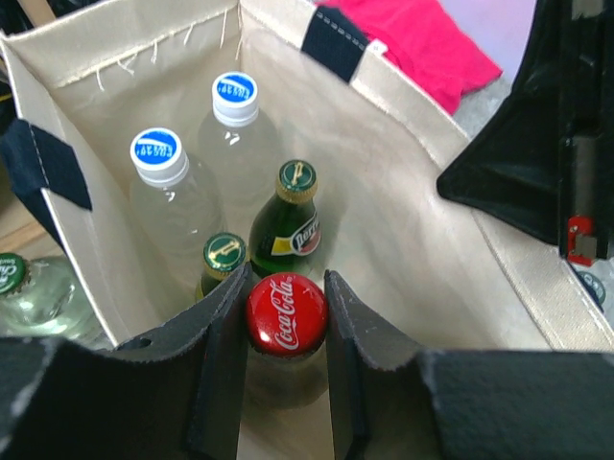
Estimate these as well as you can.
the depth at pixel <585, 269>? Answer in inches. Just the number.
10.8

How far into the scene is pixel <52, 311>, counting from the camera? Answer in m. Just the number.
0.250

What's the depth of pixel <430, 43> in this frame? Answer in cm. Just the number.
57.0

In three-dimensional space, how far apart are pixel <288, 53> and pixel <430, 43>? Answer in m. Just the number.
0.420

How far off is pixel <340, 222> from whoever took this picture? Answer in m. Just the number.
0.345

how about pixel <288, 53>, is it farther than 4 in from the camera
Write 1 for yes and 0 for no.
1

